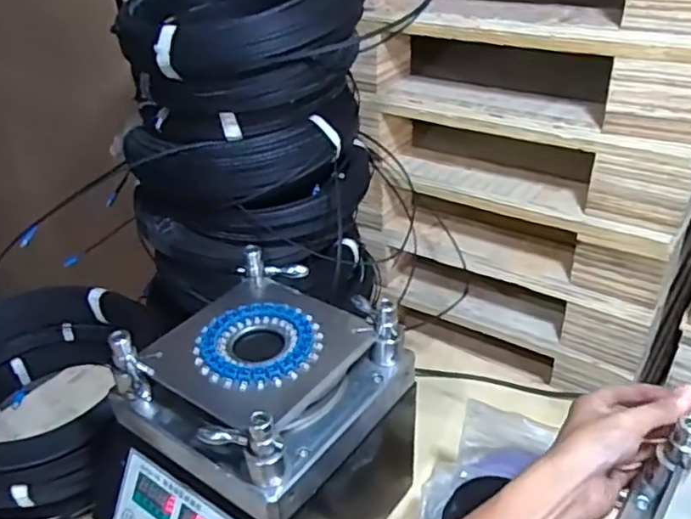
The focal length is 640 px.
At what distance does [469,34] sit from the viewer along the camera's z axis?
86.9 cm

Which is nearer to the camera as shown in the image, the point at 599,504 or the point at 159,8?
the point at 599,504

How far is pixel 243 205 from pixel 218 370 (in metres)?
0.318

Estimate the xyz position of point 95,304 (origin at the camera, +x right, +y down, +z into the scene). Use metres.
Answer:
(-0.358, 0.065, 0.901)

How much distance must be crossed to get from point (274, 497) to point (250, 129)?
0.483 meters

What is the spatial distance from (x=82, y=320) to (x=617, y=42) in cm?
80.5

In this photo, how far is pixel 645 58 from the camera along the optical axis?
75.7 centimetres

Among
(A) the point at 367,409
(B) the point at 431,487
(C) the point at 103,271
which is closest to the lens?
(A) the point at 367,409

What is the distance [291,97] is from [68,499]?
55.7 cm

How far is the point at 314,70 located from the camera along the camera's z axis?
0.793m

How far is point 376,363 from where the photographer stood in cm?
60.8

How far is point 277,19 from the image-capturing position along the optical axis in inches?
29.57

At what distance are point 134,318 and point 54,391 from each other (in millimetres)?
169

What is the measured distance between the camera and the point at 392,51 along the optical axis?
38.93 inches

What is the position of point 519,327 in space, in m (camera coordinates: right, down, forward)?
(0.291, 0.115, 1.060)

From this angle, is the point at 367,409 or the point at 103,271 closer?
the point at 367,409

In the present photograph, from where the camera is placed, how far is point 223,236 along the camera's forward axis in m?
0.850

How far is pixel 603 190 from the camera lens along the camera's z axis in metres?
0.856

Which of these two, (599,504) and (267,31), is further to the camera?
(267,31)

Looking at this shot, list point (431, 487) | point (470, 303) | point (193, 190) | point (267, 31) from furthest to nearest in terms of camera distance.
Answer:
point (470, 303), point (193, 190), point (267, 31), point (431, 487)

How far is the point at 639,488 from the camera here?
486 mm

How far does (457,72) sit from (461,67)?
0.010 metres

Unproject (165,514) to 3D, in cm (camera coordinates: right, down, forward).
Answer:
(-16.9, 23.8, 57.4)
